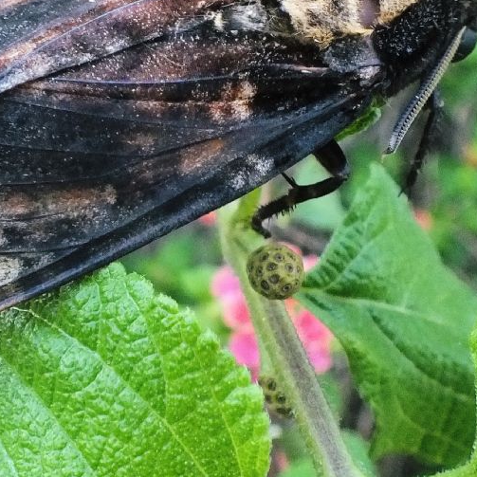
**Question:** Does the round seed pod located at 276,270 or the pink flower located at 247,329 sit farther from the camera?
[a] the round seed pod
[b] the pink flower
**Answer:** [b]

